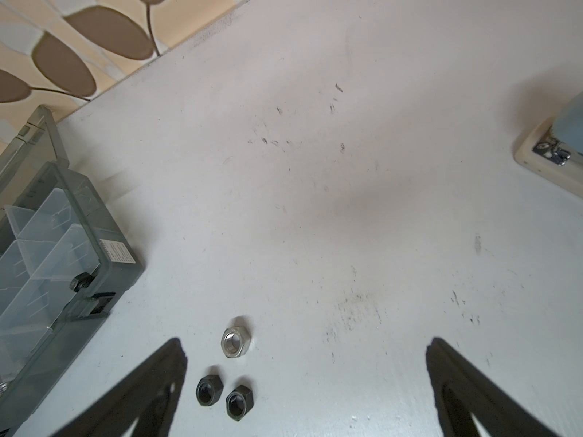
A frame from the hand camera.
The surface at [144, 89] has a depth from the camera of 0.386 m.
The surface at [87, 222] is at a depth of 0.289 m.
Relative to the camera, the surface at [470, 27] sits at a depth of 0.226 m.
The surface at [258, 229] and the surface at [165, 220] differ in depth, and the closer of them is the surface at [258, 229].
